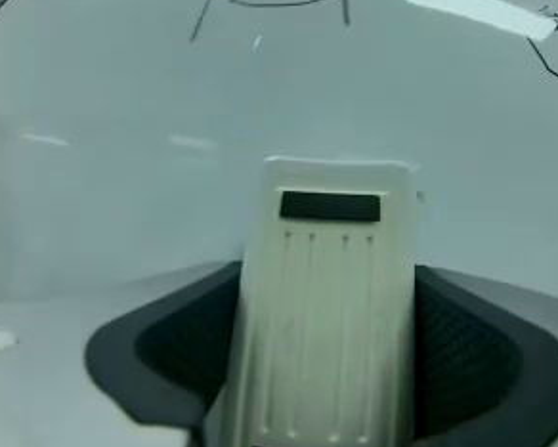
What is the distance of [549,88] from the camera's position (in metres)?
0.112

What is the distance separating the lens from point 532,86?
11.5cm

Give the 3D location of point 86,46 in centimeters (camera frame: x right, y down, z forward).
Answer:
(-18.3, -14.3, 20.9)

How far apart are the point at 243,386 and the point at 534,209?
0.441ft

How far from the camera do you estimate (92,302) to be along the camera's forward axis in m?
0.139

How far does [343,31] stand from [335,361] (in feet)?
0.586

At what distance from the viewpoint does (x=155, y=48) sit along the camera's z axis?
185mm

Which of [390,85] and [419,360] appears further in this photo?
[390,85]

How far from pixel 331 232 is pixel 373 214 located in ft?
0.047

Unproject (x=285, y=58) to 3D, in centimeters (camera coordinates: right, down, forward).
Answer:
(0.2, -9.9, 15.6)

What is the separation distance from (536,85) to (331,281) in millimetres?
165

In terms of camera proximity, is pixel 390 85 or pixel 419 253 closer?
pixel 419 253

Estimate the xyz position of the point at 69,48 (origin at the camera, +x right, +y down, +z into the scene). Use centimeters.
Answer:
(-20.9, -14.7, 21.6)

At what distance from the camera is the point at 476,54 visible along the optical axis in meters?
0.128

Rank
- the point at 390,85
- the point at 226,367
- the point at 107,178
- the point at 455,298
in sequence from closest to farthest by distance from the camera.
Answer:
the point at 455,298 → the point at 226,367 → the point at 390,85 → the point at 107,178

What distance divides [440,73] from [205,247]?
0.155 meters

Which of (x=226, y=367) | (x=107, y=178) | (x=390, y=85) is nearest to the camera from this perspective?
(x=226, y=367)

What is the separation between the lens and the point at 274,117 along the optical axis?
0.477 ft

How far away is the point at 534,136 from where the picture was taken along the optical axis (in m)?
0.109

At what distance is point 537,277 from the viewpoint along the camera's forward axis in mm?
97

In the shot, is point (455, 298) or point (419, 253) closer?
point (455, 298)

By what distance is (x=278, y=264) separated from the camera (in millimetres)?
92

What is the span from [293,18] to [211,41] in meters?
0.062
